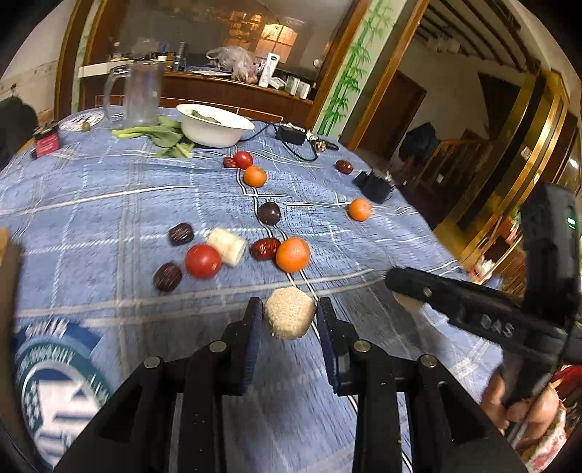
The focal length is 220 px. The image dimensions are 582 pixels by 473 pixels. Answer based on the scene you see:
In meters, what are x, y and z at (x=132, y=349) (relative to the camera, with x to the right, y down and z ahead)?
(-0.108, 0.071, 0.113)

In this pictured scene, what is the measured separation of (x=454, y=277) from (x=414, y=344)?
0.690ft

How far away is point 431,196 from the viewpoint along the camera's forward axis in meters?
2.594

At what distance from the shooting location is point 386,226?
1.203 ft

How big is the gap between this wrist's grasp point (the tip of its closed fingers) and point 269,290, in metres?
0.067

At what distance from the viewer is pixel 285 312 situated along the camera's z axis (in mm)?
111

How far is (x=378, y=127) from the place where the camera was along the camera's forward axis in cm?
387.8

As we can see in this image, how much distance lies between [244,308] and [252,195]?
16.6 centimetres

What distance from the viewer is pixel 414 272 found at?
141 millimetres

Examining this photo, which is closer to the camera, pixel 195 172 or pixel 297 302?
pixel 297 302

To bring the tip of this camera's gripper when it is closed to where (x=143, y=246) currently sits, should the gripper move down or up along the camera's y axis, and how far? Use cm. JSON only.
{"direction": "up", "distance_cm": 3.3}

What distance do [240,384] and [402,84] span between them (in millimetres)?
5190

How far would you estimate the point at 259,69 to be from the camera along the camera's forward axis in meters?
0.734

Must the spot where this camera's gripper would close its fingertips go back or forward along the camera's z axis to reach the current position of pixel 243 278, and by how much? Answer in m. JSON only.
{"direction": "forward", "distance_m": 0.063}

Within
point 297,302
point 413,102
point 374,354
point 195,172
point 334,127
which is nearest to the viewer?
point 374,354

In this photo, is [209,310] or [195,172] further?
[195,172]

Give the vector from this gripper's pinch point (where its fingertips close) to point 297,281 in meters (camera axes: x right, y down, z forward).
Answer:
(0.007, 0.000, 0.083)

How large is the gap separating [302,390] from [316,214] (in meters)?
0.231

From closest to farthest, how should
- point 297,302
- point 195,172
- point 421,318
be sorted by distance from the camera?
point 297,302 → point 421,318 → point 195,172

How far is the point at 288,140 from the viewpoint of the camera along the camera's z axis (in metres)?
0.514

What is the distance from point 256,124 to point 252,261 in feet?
1.554

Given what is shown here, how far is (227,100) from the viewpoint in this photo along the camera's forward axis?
756 millimetres

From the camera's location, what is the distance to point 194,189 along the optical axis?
0.827 ft

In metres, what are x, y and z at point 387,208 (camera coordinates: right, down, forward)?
(0.196, -0.075, 0.418)

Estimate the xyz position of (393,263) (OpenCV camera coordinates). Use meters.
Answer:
(0.142, 0.025, 0.283)

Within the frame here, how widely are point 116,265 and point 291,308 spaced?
0.508 feet

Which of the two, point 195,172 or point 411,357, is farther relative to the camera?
point 195,172
